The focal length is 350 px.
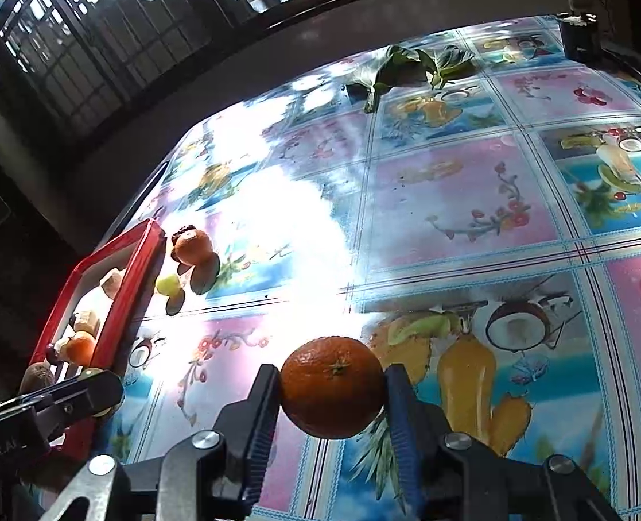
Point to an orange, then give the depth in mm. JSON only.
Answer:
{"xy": [333, 387], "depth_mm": 104}

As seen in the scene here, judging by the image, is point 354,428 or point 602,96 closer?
point 354,428

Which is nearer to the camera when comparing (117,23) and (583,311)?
(583,311)

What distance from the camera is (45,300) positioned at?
145.8cm

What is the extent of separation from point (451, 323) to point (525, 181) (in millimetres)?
127

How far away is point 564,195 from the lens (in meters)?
0.19

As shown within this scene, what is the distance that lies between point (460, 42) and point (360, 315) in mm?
481

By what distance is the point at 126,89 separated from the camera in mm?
1549

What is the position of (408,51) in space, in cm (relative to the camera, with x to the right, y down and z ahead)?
(13.7, -33.5, 48.1)

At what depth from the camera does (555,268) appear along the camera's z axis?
0.540ft

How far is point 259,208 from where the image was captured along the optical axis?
352 mm

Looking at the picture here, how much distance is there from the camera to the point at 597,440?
99mm

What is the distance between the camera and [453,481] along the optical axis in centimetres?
6.3

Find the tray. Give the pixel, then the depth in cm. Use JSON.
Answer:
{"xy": [127, 287], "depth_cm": 32.8}

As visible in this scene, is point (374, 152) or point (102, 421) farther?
point (374, 152)

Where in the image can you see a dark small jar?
(578, 30)

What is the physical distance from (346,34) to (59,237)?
177.4 cm

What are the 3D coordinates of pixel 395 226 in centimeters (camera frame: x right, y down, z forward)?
(5.3, -2.4, 24.6)

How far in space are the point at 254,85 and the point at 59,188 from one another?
4.360ft

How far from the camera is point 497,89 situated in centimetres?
32.6
